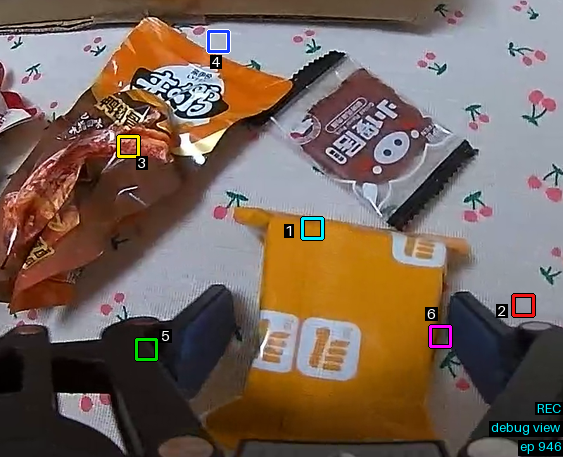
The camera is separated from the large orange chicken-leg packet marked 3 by 17 centimeters.
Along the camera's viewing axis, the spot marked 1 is 13 centimeters out.
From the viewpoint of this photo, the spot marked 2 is 16 centimeters away.
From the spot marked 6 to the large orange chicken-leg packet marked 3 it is 12 centimeters.
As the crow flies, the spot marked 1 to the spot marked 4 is 12 centimeters.
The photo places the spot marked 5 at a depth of 9 centimeters.
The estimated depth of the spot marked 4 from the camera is 21 centimeters.
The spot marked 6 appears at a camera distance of 16 centimeters.
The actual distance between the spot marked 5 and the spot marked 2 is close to 12 centimeters.
